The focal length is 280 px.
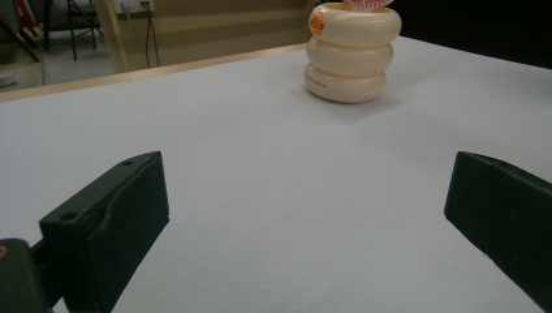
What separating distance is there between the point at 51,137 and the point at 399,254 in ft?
0.997

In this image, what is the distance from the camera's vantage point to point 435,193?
8.40 inches

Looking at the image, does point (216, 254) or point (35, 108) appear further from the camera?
point (35, 108)

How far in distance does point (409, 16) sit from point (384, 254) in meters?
0.856

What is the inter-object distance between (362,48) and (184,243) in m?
0.260

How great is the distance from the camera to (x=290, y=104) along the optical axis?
0.334 m

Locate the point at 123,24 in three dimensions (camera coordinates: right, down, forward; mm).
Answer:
(-714, -617, 1306)

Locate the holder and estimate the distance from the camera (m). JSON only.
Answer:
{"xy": [352, 54], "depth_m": 0.304}

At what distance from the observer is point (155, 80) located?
0.385 meters

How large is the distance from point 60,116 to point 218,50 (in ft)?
4.544

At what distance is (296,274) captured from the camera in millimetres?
155

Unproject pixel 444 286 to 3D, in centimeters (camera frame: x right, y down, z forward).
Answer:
(9.2, 7.0, 15.2)

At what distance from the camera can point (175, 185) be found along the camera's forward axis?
210 millimetres

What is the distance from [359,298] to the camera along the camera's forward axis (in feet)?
0.476

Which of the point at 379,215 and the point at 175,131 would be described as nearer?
the point at 379,215

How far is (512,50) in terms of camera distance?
0.589 m

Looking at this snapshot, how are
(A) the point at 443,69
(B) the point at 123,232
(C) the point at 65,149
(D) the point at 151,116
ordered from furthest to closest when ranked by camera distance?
1. (A) the point at 443,69
2. (D) the point at 151,116
3. (C) the point at 65,149
4. (B) the point at 123,232

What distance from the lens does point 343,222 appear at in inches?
7.35
